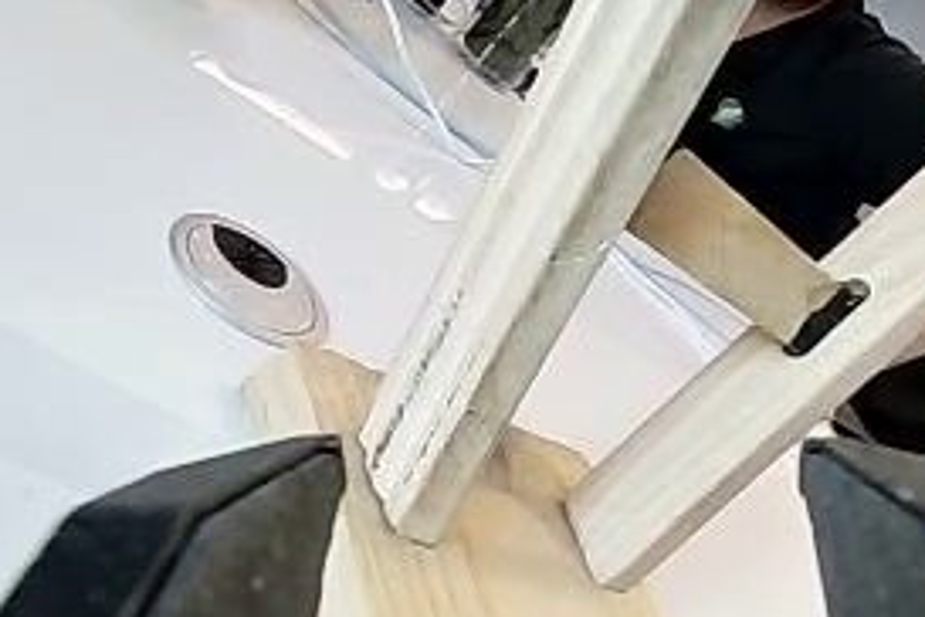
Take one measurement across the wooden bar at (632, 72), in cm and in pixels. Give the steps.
True size ≈ 3.1 cm
Opposite edges: (564, 37), (693, 105)
Size in the image = sqrt((693 - 564)^2 + (105 - 37)^2) = 146 px
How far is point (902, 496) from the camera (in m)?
0.078
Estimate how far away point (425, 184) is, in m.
0.527
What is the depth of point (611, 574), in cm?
31.2
